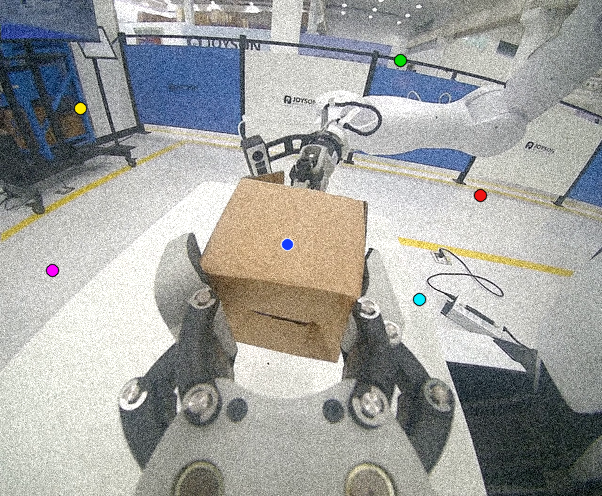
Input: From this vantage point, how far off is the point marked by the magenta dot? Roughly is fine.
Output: approx. 4 ft
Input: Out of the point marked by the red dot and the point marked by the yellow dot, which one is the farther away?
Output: the point marked by the red dot
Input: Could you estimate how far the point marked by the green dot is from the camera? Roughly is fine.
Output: approx. 7 ft
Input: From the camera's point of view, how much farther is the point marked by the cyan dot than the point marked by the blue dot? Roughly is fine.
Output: approx. 1 ft
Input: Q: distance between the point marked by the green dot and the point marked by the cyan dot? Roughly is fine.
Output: approx. 10 ft
